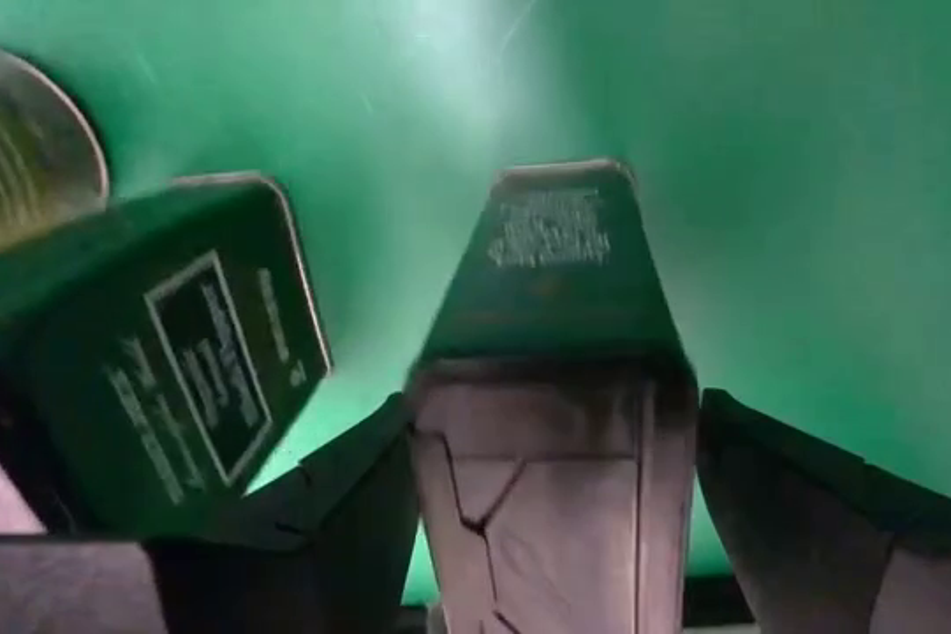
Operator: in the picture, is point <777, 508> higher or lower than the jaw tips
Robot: lower
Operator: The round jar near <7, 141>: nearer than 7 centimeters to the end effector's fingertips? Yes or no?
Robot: no
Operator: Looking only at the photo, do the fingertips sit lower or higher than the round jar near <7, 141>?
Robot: lower
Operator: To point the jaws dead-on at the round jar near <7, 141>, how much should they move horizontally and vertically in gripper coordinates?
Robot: 11.2 centimeters left, 5.1 centimeters up
